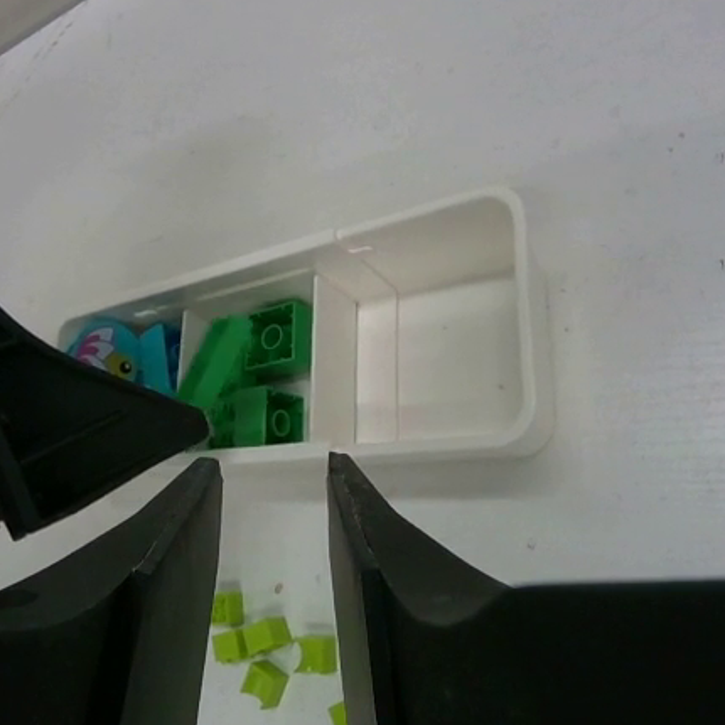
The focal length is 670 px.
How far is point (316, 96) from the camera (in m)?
0.400
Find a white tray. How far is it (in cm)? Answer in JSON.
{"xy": [425, 295], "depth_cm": 32.0}
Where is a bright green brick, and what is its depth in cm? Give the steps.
Pixel: (265, 682)
Opposite edges: (246, 676), (283, 694)
Size in pixels = sqrt((283 - 246)^2 + (694 - 676)^2) = 41 px
Real size ≈ 1.9 cm
Distance = focal length * real size / size in pixels = 670 * 1.9 / 41 = 31.0 cm
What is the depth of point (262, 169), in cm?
41.3
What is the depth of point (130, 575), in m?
0.083
